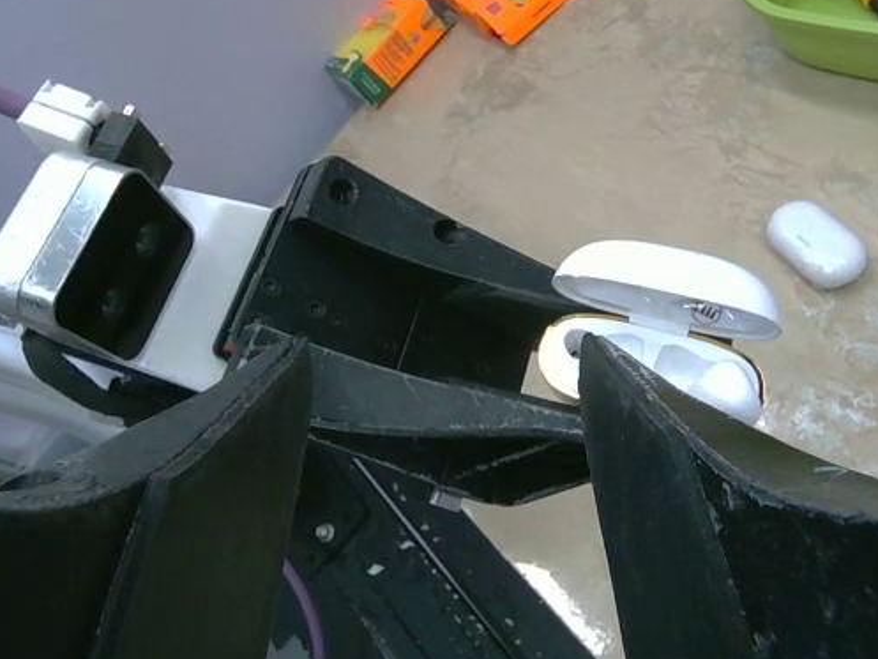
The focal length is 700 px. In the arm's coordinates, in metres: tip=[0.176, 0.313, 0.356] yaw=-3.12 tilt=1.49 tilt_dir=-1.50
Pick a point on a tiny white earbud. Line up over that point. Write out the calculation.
Tiny white earbud: pixel (723, 387)
Going straight down, the gripper lands at: (511, 410)
Gap right in the picture ~ 0.051 m
Gap up in the picture ~ -0.003 m
Picture right, in the arm's axes = (cos(yaw), sin(yaw)) = (cos(-3.12), sin(-3.12)) = (-1.000, -0.022)
Picture up, in the arm's axes = (-sin(yaw), cos(yaw)) = (0.022, -1.000)
Move = gap right * picture right + gap up * picture up = 0.051 * (-1.000, -0.022) + (-0.003) * (0.022, -1.000) = (-0.051, 0.002) m
Goal = tip + move = (0.176, 0.313) + (-0.051, 0.002) = (0.125, 0.315) m
Length of the move = sqrt((-0.051)**2 + 0.002**2) = 0.051 m
Lined up before the move (within 0.02 m)? 0.051 >= 0.02, so no
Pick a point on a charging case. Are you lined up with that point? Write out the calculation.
Charging case: pixel (672, 304)
Going straight down, the gripper lands at: (511, 410)
Gap right in the picture ~ 0.044 m
Gap up in the picture ~ 0.015 m
Picture right, in the arm's axes = (cos(yaw), sin(yaw)) = (cos(-3.12), sin(-3.12)) = (-1.000, -0.022)
Picture up, in the arm's axes = (-sin(yaw), cos(yaw)) = (0.022, -1.000)
Move = gap right * picture right + gap up * picture up = 0.044 * (-1.000, -0.022) + 0.015 * (0.022, -1.000) = (-0.044, -0.016) m
Goal = tip + move = (0.176, 0.313) + (-0.044, -0.016) = (0.132, 0.297) m
Length of the move = sqrt((-0.044)**2 + (-0.016)**2) = 0.047 m
Lined up (within 0.02 m)? 0.047 >= 0.02, so no
